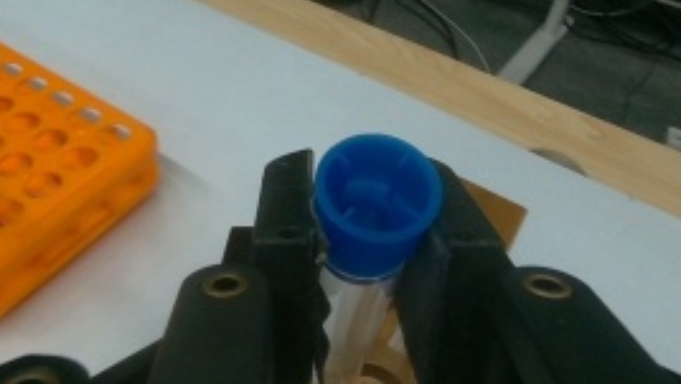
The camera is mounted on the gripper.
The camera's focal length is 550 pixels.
Comparing the blue cap @ (377, 176) with the orange rack @ (36, 156), the nearer to the camera is the blue cap.
The breadth of the blue cap @ (377, 176) is about 0.7 inches.
